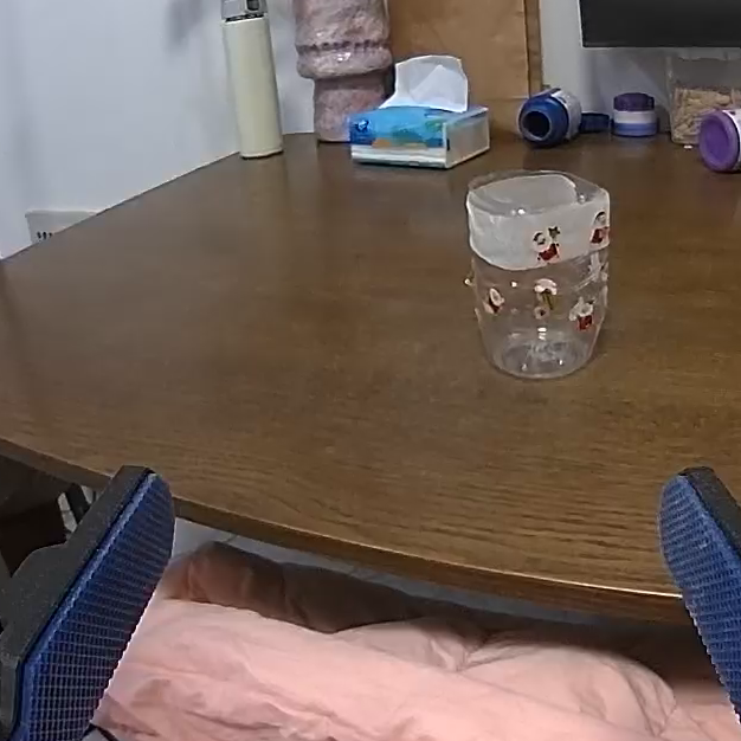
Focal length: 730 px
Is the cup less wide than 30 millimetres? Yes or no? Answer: no
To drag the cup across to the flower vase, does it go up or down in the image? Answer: up
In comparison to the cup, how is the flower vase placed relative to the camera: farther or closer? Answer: farther
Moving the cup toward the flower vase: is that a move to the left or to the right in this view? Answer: left
